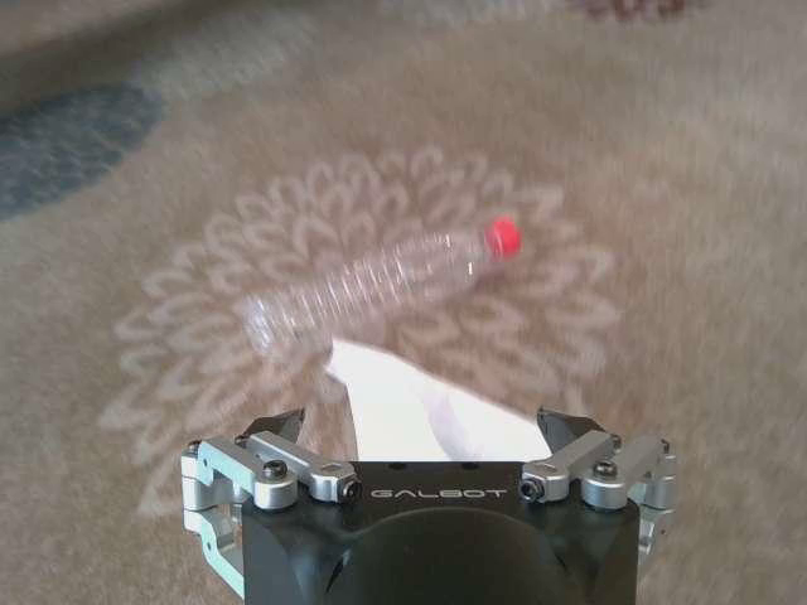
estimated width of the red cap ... 27 mm.
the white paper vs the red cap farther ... The red cap.
